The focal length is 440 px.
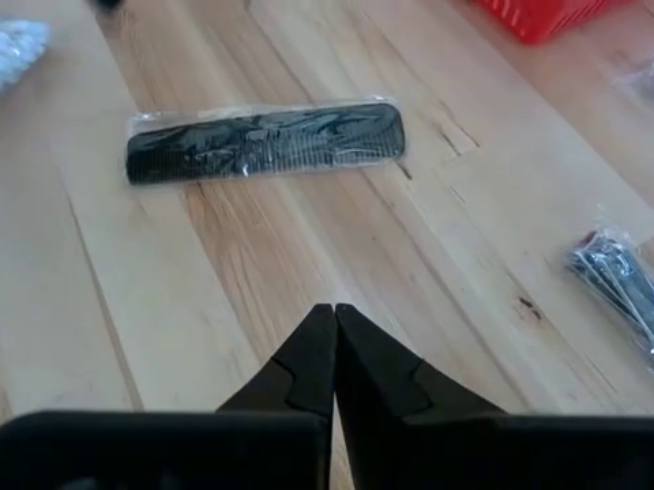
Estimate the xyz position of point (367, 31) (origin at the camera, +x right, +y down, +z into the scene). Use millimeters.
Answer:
(21, -112, 235)

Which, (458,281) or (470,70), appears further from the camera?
(470,70)

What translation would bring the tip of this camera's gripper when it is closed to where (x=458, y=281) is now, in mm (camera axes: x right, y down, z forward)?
(50, -5, 70)

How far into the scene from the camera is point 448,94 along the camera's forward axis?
21.9 cm

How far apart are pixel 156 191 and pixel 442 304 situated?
0.130 m

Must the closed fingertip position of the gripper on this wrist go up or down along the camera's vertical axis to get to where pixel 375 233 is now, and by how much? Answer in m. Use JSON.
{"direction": "up", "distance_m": 0.024}

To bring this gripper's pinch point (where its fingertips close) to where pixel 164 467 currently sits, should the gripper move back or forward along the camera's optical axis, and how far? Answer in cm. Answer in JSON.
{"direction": "back", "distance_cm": 7.4}

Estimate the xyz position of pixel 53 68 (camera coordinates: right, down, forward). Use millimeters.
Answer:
(-142, -92, 218)

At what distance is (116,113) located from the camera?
20.7 cm

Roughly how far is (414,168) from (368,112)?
0.037 meters

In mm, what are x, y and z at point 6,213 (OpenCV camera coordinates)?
(-142, -14, 183)

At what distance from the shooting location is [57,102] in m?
0.209

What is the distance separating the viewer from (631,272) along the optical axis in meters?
0.174

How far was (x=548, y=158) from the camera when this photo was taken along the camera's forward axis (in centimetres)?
20.6

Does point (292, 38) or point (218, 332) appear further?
point (292, 38)

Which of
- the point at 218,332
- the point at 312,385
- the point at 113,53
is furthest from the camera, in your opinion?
the point at 113,53

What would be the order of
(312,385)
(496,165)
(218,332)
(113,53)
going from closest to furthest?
(312,385), (218,332), (496,165), (113,53)

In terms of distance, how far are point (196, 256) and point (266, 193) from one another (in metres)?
0.040

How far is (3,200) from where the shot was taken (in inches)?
7.30

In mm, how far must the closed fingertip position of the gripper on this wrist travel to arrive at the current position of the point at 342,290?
66

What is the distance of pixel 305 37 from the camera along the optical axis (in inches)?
9.15

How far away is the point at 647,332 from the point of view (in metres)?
0.170

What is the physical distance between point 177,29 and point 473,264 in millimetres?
193

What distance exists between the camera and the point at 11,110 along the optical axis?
0.206 meters

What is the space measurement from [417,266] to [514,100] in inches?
4.01

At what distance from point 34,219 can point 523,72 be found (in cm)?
24.0

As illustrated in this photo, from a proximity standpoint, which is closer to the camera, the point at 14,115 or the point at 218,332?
the point at 218,332
